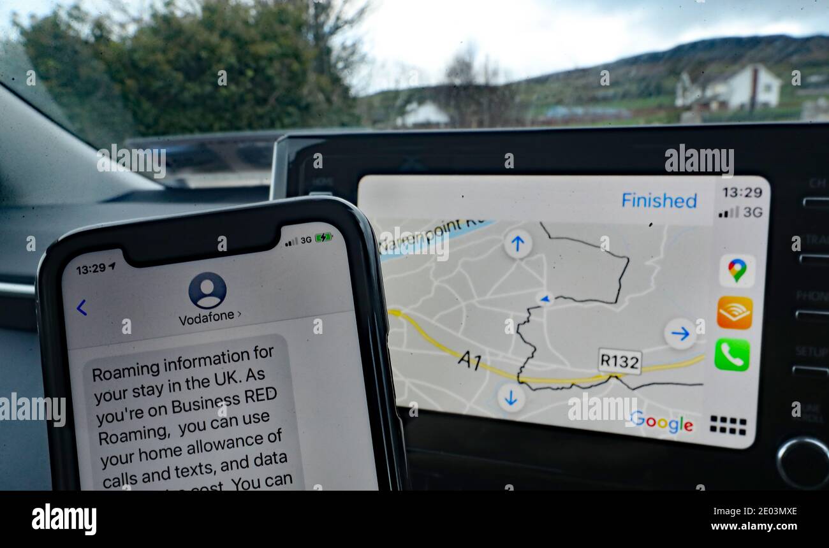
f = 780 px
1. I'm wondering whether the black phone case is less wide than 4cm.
No.
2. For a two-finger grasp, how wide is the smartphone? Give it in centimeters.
7.9cm or so.
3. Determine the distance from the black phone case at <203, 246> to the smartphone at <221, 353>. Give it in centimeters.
My estimate is 2.5cm.
